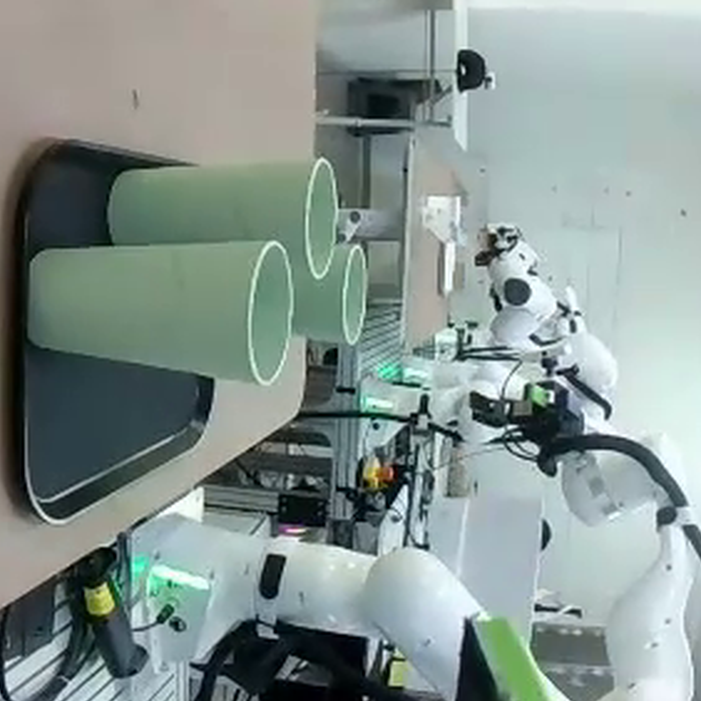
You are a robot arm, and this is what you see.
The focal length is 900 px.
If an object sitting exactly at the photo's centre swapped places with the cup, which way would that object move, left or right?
left
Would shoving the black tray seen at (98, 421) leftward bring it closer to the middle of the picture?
no
